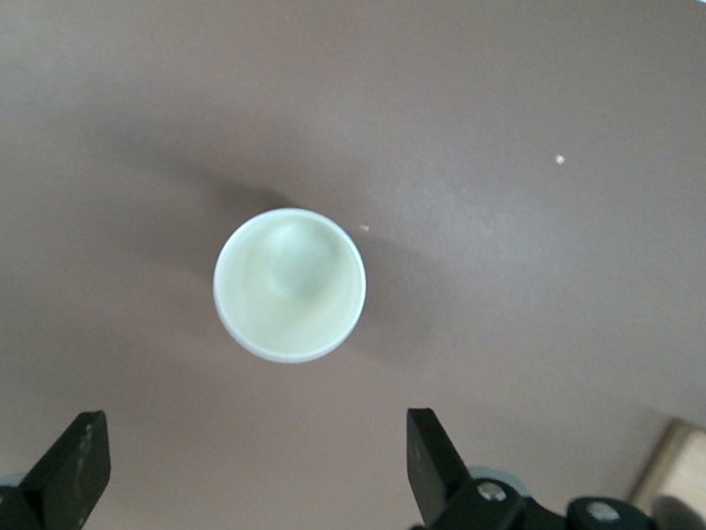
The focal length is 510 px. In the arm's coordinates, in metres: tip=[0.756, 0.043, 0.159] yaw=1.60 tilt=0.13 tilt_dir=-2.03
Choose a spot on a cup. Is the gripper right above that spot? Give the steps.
Cup: at (289, 283)
Where the gripper would land: (301, 311)
Error right in the picture: about -0.008 m
Error up in the picture: about 0.017 m
Picture right, in the arm's axes = (cos(yaw), sin(yaw)) = (cos(1.60), sin(1.60)) = (-0.029, 1.000)
Picture up, in the arm's axes = (-sin(yaw), cos(yaw)) = (-1.000, -0.029)
Move = error right * picture right + error up * picture up = -0.008 * (-0.029, 1.000) + 0.017 * (-1.000, -0.029) = (-0.017, -0.008) m
Goal = tip + move = (0.756, 0.043) + (-0.017, -0.008) = (0.739, 0.035) m
Distance to move = sqrt((-0.017)^2 + (-0.008)^2) = 0.019 m
Lined up (within 0.02 m)? 0.019 < 0.02, so yes
